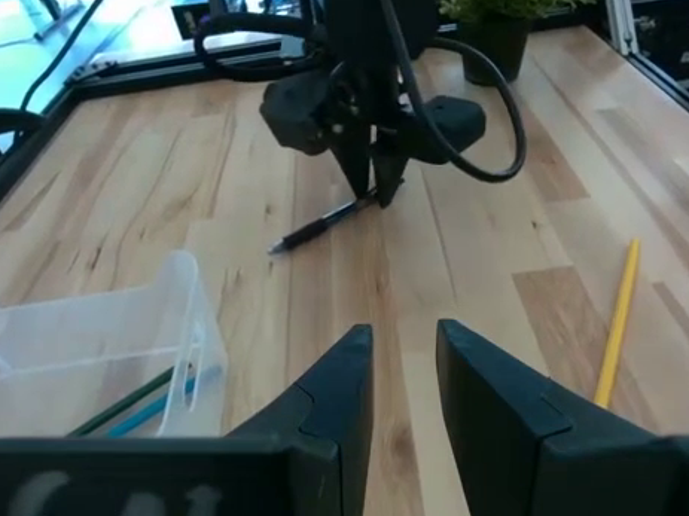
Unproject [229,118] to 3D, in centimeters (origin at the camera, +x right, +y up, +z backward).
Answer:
(-14.1, 17.2, -59.8)

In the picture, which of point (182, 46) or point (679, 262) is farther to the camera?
point (182, 46)

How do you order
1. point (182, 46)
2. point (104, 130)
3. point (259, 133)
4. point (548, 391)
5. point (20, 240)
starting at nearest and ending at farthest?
point (548, 391)
point (20, 240)
point (259, 133)
point (104, 130)
point (182, 46)

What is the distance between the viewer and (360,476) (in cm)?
7.7

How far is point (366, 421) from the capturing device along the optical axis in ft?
0.273

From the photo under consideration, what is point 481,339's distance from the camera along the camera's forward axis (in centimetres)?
9.4

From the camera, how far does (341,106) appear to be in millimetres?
320

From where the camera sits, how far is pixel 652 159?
0.428m

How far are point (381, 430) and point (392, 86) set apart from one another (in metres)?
0.221

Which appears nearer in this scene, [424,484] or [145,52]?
[424,484]

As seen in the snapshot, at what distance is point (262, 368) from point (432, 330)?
11.6cm

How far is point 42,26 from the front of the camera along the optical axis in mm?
4012

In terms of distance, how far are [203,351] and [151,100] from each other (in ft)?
1.619

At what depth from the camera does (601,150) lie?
44.8 centimetres

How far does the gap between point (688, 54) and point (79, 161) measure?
0.851 metres

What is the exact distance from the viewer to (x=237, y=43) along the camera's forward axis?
74.5 cm

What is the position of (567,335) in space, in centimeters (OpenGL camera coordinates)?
(14.4, -5.0, -30.6)

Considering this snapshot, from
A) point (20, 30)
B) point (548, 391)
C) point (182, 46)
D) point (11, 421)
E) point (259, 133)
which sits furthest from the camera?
point (20, 30)

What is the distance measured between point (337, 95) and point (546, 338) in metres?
0.209

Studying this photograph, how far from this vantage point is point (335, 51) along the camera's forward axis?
28.0 cm

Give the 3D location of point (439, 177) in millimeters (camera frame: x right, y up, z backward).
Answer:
(90, 75, -451)

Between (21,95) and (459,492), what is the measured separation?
3.741m

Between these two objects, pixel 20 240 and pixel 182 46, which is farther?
pixel 182 46
